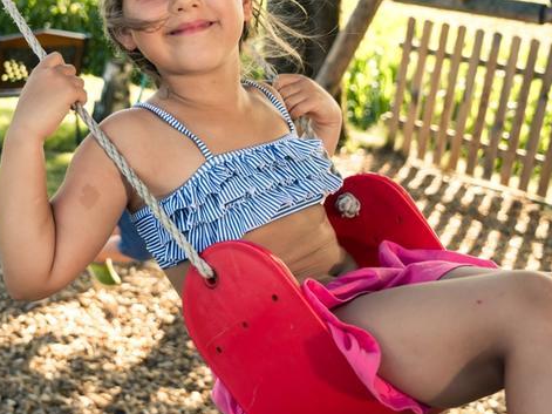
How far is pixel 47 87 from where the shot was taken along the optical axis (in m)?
1.60

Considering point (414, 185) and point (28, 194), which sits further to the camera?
point (414, 185)

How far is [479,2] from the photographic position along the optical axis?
173 inches

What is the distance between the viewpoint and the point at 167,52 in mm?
1756

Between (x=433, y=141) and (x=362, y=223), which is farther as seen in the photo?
(x=433, y=141)

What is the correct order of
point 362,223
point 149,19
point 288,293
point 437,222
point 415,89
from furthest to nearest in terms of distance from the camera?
1. point 415,89
2. point 437,222
3. point 362,223
4. point 149,19
5. point 288,293

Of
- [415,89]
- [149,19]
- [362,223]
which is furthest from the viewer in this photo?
[415,89]

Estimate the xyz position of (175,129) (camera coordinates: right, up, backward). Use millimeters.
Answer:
(-213, 164, -1828)

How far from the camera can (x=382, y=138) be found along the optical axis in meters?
7.85

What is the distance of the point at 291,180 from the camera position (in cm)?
192

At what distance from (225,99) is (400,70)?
572 cm

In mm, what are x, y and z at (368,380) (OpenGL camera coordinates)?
(146, -274, -1417)

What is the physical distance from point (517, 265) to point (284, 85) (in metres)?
3.39

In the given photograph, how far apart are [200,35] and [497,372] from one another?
0.85m

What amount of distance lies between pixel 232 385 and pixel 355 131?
7.06 m

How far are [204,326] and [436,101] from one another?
623cm

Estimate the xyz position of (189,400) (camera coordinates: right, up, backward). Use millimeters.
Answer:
(-307, -678, -3134)

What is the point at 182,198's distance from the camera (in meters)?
1.78

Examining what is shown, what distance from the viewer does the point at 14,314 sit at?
11.7ft

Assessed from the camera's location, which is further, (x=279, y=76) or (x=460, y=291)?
(x=279, y=76)

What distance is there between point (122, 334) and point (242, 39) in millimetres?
1827

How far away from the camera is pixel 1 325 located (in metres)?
3.48

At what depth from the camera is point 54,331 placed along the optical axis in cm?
348
